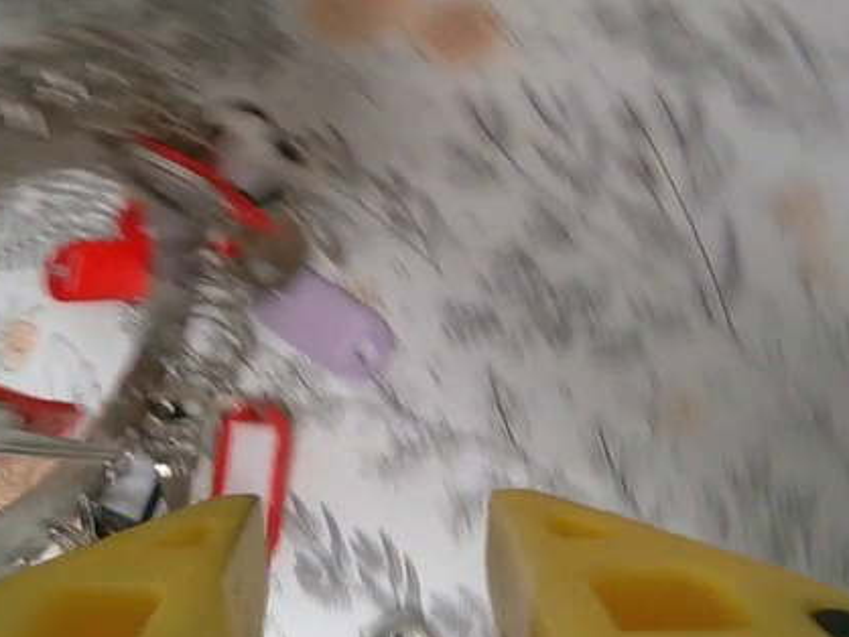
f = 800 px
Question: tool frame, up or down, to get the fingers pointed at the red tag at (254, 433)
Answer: down

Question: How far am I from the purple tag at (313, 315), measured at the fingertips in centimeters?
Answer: roughly 16 centimetres

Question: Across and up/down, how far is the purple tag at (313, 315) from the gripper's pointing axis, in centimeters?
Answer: 2 centimetres left and 6 centimetres down

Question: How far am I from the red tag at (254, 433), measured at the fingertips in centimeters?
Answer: roughly 15 centimetres

